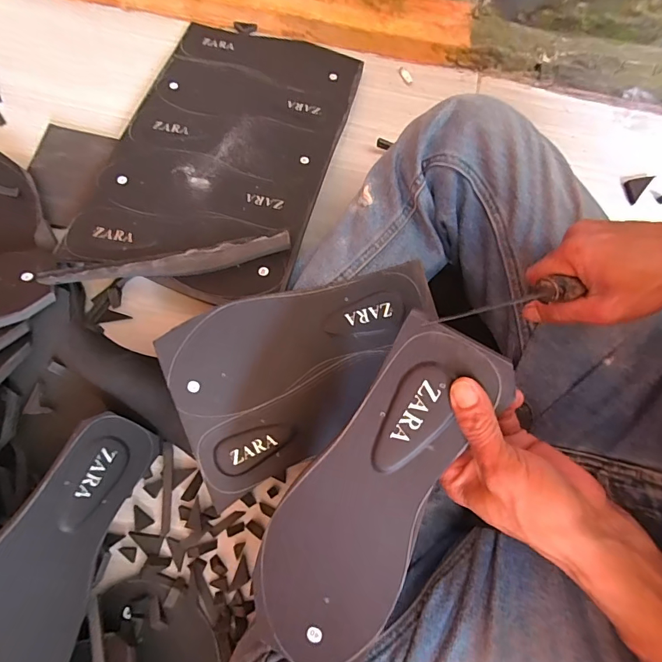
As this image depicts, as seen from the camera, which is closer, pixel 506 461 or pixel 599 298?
pixel 506 461

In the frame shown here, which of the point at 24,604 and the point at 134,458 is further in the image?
the point at 134,458

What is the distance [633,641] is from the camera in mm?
236

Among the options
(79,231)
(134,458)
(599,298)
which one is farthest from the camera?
(79,231)

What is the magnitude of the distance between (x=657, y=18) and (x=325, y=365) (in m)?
0.661

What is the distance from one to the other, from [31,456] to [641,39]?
928 mm

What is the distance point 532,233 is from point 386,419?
0.723ft

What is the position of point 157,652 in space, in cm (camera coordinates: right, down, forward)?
(-16.2, 30.0, 39.0)

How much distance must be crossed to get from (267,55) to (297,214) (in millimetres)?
298

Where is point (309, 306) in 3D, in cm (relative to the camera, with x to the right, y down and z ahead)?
(-2.1, -2.4, 40.6)

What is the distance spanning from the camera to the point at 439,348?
0.271 m

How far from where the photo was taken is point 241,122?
55.3 cm

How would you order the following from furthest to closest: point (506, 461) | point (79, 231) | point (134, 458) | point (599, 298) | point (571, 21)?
point (571, 21) > point (79, 231) > point (134, 458) > point (599, 298) > point (506, 461)

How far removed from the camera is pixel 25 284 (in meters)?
0.445

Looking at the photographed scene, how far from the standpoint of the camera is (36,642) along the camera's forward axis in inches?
12.81

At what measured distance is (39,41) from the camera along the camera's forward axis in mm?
613

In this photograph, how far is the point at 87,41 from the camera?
61.8 centimetres

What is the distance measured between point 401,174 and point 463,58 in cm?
35.2

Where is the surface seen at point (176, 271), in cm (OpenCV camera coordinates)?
(-16.4, -6.3, 44.7)

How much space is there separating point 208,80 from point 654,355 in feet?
2.023

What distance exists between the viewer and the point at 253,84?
1.925 feet

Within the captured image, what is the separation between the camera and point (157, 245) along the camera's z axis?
47.8cm

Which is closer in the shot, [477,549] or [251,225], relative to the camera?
[477,549]
